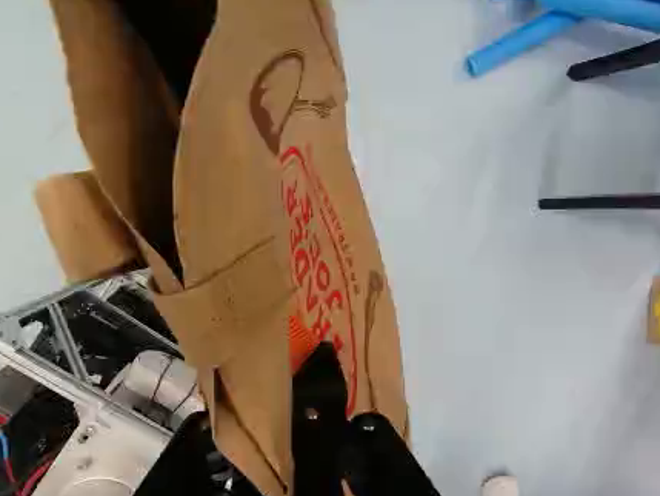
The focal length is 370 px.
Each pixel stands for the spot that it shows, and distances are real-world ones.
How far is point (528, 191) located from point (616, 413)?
2.673 feet

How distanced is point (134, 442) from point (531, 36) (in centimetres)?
118.6

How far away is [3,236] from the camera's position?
2.878 ft

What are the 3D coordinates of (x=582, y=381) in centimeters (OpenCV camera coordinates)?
(79.4, 42.6, 123.9)

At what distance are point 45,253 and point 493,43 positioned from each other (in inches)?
50.43

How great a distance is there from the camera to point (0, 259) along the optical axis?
0.88m

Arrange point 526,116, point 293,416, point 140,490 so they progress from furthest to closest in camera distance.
1. point 526,116
2. point 293,416
3. point 140,490

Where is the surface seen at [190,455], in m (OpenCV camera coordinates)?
(-0.043, 0.064, 0.105)

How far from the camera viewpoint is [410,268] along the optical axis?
42.94 inches

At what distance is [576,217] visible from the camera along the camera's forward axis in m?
1.15

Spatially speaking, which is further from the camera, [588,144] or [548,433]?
[548,433]

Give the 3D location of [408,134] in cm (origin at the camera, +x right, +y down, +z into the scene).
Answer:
(20.5, -30.0, 103.7)

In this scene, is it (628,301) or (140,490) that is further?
(628,301)

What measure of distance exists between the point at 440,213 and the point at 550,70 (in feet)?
1.54

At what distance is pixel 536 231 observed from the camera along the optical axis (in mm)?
1137

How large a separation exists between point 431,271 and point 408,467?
1.03 metres

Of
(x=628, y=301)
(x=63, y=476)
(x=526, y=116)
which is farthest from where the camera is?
(x=628, y=301)

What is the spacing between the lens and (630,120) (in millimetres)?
1142

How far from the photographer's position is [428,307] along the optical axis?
1.12 metres

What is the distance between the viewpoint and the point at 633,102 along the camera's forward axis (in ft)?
3.73

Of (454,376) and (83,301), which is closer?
(83,301)

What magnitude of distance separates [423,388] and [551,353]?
411mm

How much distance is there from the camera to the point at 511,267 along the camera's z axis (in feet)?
3.74
